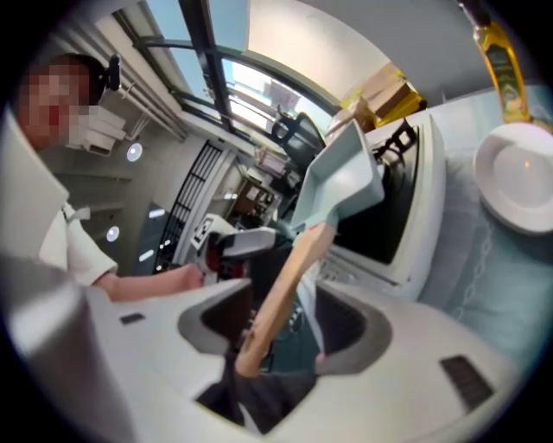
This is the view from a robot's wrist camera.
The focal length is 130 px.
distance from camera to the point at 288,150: 93.6 centimeters
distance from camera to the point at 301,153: 85.0 centimeters
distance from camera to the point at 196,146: 383.6 centimeters
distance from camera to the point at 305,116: 54.5 centimeters
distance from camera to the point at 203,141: 386.0 centimeters
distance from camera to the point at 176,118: 273.6 centimeters
